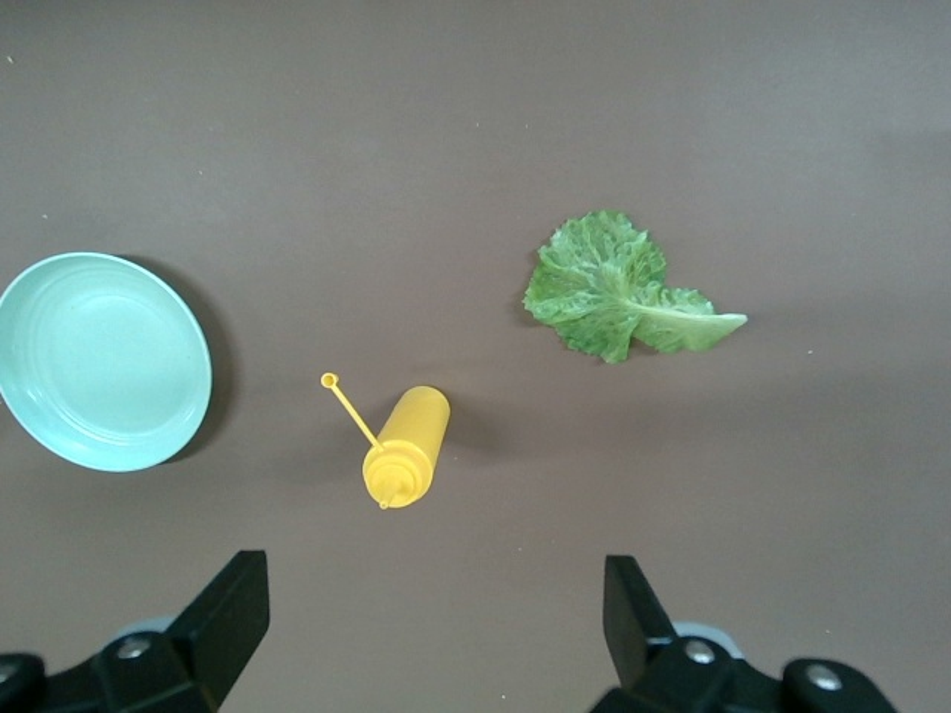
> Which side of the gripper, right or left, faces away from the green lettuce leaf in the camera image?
Left.
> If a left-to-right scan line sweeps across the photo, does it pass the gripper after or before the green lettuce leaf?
Before.
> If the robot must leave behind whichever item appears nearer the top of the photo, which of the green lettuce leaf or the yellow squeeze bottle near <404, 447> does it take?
The yellow squeeze bottle.
